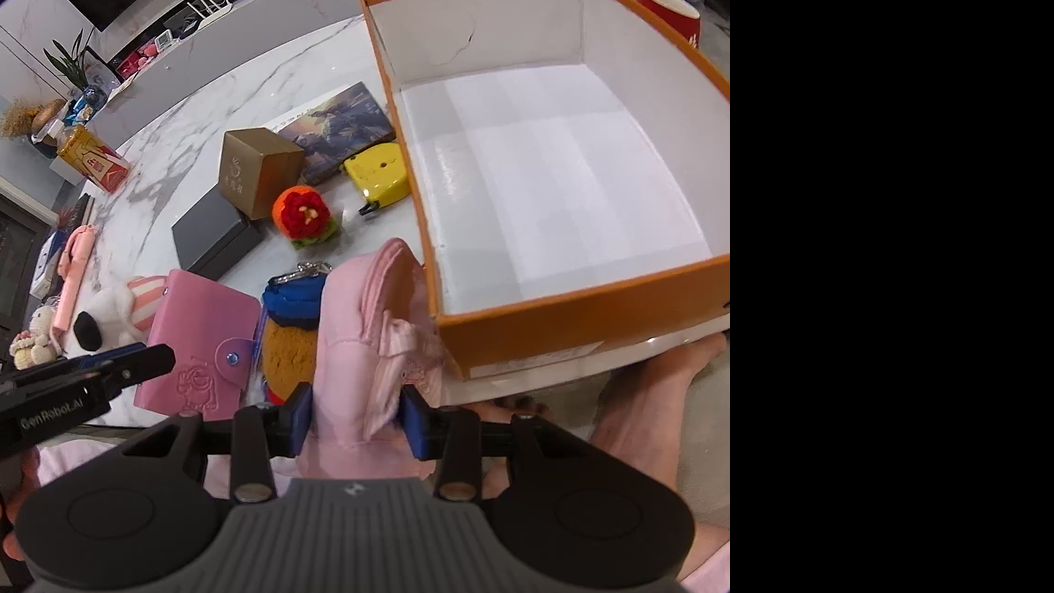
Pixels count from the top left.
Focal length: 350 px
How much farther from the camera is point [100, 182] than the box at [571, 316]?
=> 341 millimeters
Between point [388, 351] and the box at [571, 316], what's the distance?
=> 64 millimeters
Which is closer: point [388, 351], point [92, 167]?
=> point [388, 351]
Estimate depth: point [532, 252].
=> 204 millimeters
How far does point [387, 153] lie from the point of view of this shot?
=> 248 millimeters
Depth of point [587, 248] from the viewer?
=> 191 millimeters
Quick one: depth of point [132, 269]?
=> 353 millimeters
